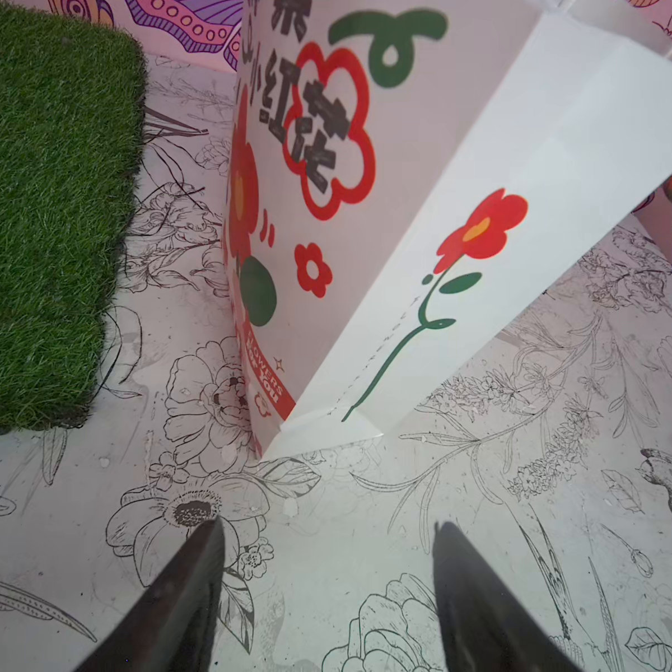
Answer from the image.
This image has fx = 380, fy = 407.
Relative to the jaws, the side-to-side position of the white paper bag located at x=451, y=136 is 1.2 in right.
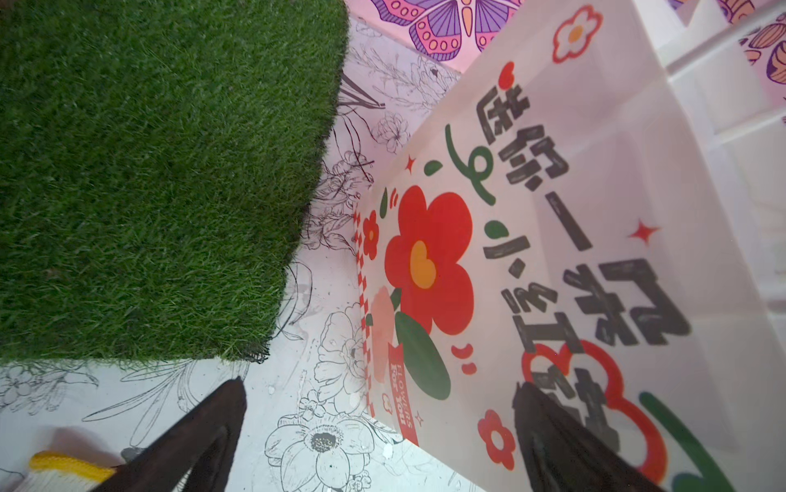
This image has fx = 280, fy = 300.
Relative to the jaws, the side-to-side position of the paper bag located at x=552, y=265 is 2.7 in right.
